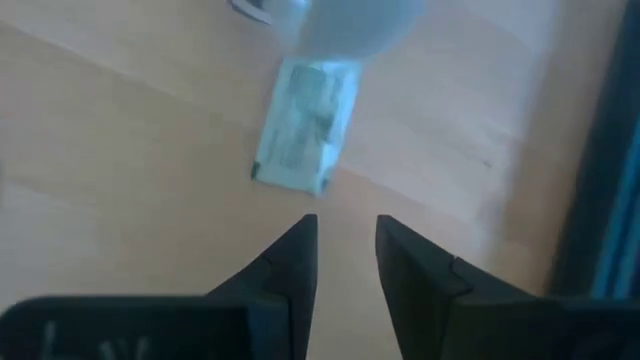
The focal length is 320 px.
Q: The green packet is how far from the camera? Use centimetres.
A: 13.1
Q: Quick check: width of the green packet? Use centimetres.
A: 3.2
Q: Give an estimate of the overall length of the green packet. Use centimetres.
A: 5.3
